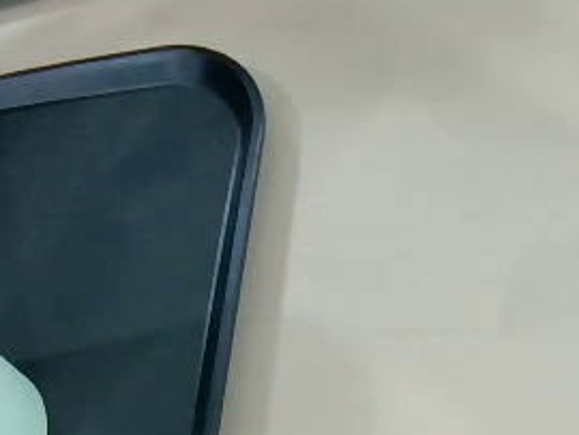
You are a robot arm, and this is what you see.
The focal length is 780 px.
| sensor-to-tray at 187,243 distance | 318 millimeters. |
| sensor-to-surface at 434,215 distance | 299 millimeters. |
| sensor-to-surface at 436,146 distance | 316 millimeters. |
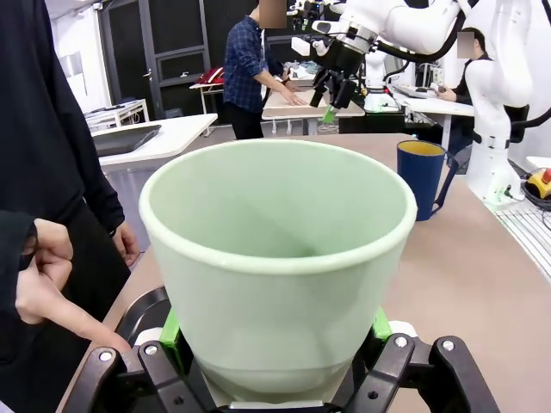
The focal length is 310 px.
| sensor-to-mug at 424,178 distance | 428 millimeters. |
| sensor-to-surface at 404,148 distance | 455 millimeters. |
| sensor-to-surface at 469,114 distance | 1679 millimeters. |
